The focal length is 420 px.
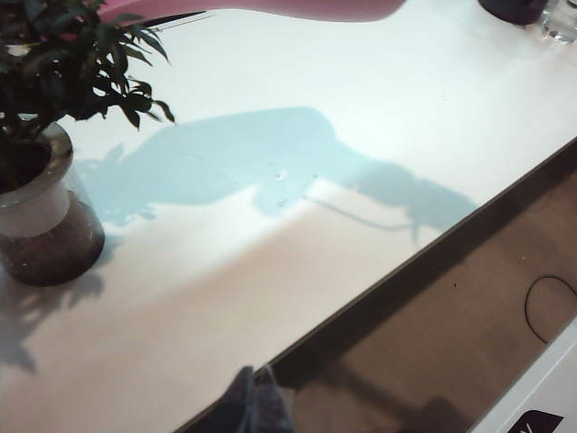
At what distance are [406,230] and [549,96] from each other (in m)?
0.430

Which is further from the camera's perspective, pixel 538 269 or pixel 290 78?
pixel 538 269

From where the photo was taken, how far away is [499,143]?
62.7 centimetres

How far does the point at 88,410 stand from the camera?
365mm

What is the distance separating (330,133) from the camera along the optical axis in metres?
0.602

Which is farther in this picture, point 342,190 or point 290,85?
point 290,85

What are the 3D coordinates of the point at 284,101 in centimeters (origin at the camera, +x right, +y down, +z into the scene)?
(-0.5, -17.5, 63.3)

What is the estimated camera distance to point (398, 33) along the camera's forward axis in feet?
2.564

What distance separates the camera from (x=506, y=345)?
120.9cm

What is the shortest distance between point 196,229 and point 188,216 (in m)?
0.022

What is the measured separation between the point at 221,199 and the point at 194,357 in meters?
0.192

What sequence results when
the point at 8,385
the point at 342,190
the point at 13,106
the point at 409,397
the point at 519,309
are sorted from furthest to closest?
1. the point at 519,309
2. the point at 409,397
3. the point at 342,190
4. the point at 8,385
5. the point at 13,106

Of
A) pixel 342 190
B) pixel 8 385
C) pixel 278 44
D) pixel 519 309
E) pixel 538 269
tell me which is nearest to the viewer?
pixel 8 385

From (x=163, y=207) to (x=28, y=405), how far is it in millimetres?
232

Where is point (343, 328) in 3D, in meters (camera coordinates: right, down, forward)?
(0.157, 0.321, 1.187)

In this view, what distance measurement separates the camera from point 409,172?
1.880 ft

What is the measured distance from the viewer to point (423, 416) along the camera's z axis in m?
1.073

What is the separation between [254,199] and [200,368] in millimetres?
209

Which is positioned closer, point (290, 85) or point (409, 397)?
point (290, 85)

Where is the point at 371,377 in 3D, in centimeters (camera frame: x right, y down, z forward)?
(22.4, 43.3, 111.8)

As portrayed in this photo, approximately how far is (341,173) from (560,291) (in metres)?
1.153

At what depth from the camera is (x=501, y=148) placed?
2.041ft

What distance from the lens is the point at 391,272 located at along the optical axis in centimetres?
47.8
